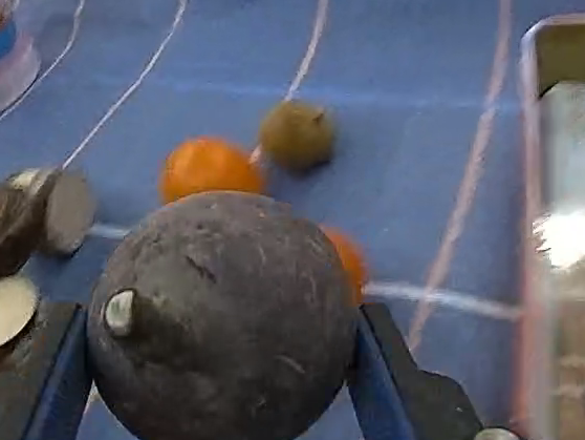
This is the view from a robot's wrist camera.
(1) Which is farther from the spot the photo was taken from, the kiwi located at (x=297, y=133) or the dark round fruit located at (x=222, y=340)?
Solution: The kiwi
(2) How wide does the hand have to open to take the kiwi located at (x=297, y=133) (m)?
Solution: 0.030 meters
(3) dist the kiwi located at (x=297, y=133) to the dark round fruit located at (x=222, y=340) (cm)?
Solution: 15.2 centimeters
